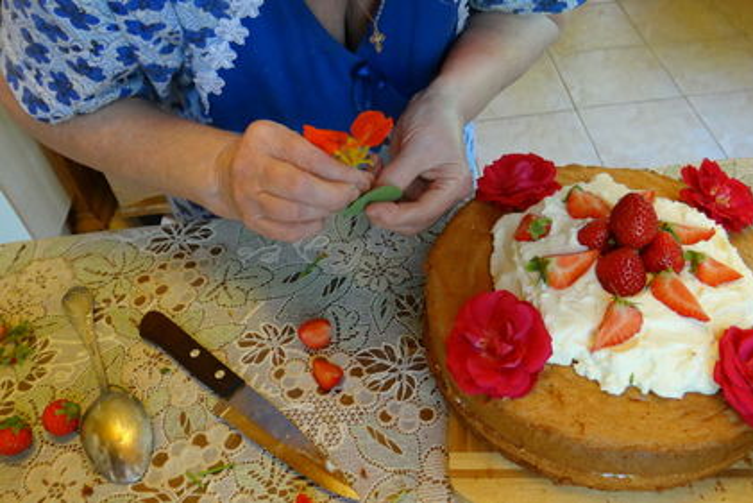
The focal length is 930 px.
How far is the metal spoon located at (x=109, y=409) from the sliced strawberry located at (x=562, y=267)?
That's roughly 34.1cm.

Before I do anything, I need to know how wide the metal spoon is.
Looks like 3.9cm.

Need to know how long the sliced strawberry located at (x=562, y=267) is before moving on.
That's around 4.8cm.

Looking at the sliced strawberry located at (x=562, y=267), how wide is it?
Roughly 2.4cm.

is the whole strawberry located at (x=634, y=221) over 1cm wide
Yes

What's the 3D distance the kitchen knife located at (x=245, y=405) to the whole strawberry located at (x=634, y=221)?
About 31.2cm apart.

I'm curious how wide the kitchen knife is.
Around 2.9cm, I'd say.

